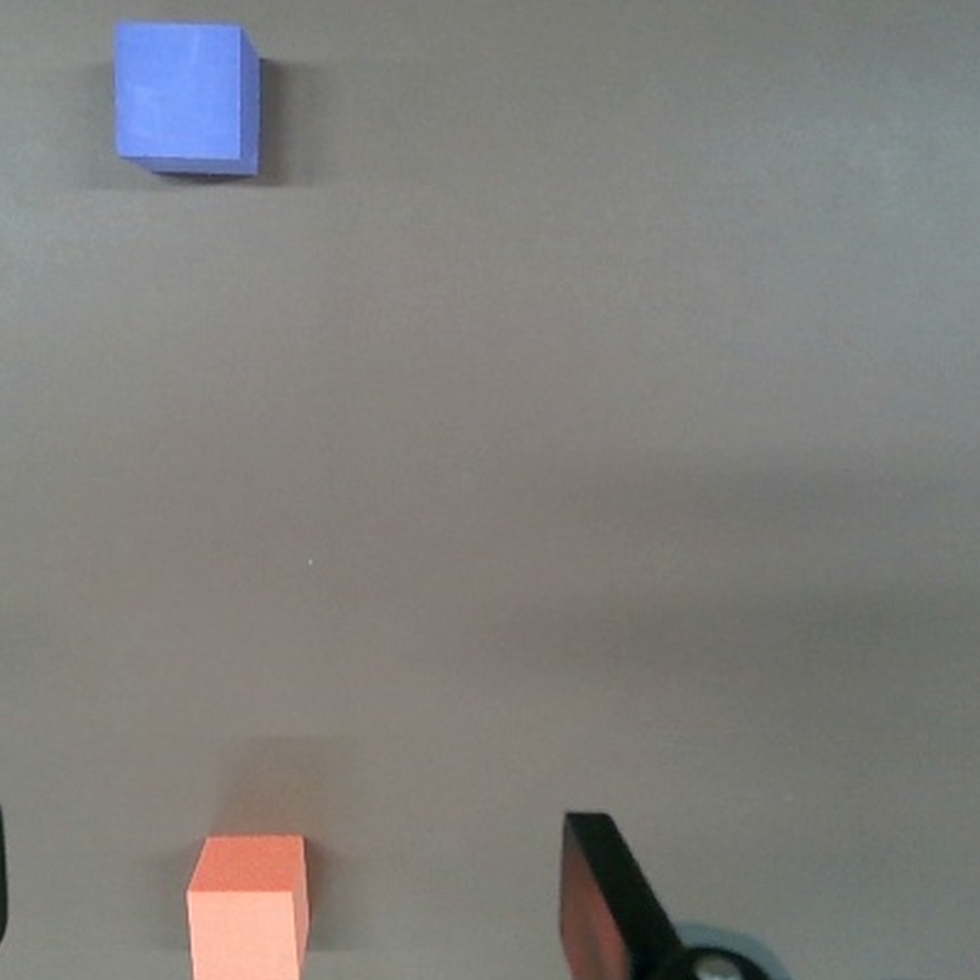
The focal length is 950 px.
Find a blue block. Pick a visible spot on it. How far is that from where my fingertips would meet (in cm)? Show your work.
Where the fingertips would meet: pixel (291, 829), depth ≈ 16.4 cm
Blue block: pixel (187, 77), depth ≈ 44.1 cm
Forward = object depth - fingertip depth = 44.1 - 16.4 = 27.7 cm
Right of the fingertips ≈ -6.7 cm
Down from the fingertips ≈ -25.0 cm
Total distance = √(forward² + right² + down²) = √(27.7² + (-6.7)² + (-25.0)²) = 37.9 cm
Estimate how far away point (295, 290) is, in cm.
51.8
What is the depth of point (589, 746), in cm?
56.4
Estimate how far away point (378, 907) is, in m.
0.591
